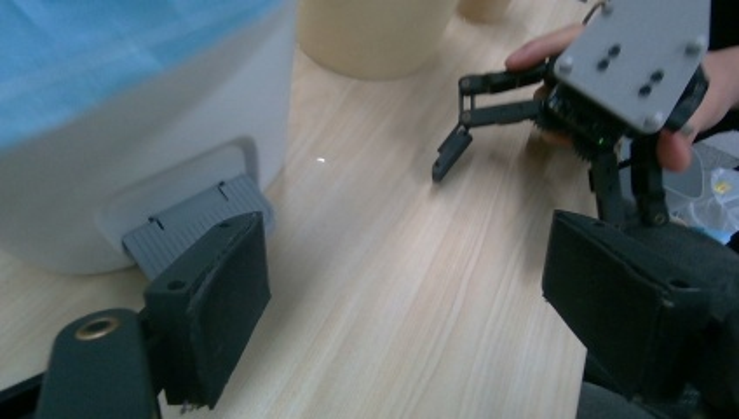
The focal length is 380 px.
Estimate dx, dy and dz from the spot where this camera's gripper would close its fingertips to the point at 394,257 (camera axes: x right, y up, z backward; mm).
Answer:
(6, -22, -124)

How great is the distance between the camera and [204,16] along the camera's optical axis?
78 millimetres

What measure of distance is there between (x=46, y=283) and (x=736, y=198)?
136.8 cm

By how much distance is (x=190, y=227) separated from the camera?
188 mm

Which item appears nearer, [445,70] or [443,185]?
[443,185]

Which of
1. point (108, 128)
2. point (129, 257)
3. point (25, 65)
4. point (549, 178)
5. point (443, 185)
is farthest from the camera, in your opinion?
point (549, 178)

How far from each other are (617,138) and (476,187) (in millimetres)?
94

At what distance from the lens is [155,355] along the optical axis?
0.062 meters

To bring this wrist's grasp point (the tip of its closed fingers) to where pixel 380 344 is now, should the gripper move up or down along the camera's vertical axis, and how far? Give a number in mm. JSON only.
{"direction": "down", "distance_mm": 67}

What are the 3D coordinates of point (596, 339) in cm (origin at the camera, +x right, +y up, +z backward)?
(4.7, -2.7, -7.8)

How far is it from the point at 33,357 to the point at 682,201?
1076mm

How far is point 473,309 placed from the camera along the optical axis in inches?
9.06

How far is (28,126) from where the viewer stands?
2.68 inches

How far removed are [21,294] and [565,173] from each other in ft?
1.180

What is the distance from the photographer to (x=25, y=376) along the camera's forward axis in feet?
0.563

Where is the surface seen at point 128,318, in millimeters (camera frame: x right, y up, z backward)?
(-40, -18, -62)

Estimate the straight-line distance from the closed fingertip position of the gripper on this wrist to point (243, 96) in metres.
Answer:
0.099

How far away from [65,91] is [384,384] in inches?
7.25

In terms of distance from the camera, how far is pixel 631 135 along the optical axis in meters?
0.207

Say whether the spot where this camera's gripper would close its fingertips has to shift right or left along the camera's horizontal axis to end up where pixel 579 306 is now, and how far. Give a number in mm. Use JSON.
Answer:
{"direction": "right", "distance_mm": 37}

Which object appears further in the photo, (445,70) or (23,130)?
(445,70)

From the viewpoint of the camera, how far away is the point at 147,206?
0.580 ft

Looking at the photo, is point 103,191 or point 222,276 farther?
point 103,191

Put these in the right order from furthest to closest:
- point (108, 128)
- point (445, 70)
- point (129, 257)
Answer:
point (445, 70)
point (129, 257)
point (108, 128)

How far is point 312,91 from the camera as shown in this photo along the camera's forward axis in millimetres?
296

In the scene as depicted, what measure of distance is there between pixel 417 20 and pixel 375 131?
0.087 meters

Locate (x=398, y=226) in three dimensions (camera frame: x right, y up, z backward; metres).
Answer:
(0.019, -0.011, -0.250)
